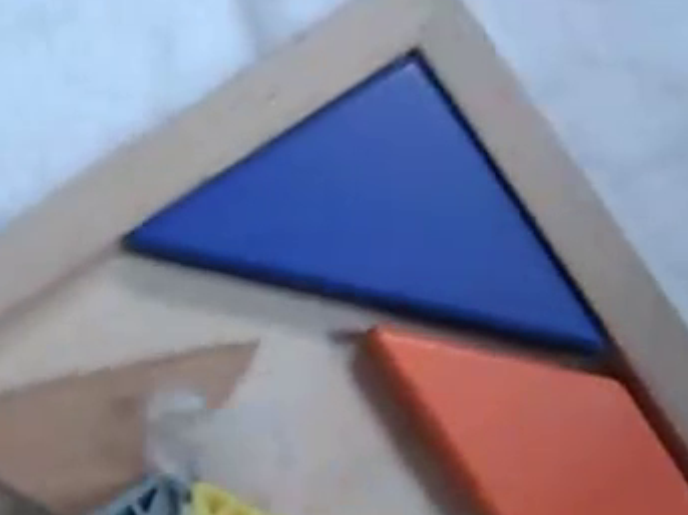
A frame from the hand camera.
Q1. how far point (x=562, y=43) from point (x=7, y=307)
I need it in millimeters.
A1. roughly 91 millimeters

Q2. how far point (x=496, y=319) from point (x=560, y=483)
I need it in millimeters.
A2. roughly 23 millimeters

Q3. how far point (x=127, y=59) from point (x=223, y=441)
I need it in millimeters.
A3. roughly 59 millimeters

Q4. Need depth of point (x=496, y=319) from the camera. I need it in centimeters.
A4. roughly 12.6 centimeters

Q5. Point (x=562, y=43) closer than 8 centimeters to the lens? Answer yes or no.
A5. no

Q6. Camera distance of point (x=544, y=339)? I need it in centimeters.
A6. roughly 12.8 centimeters

